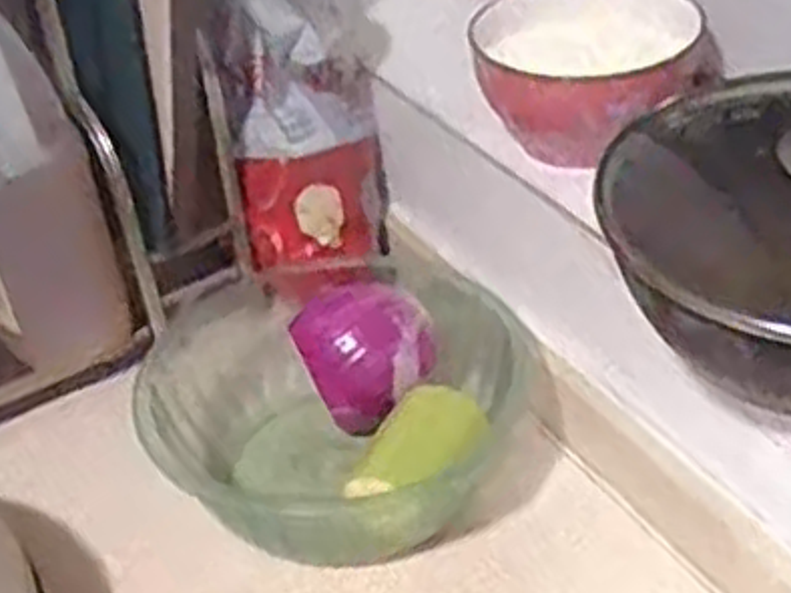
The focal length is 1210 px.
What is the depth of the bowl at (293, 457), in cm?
73.6
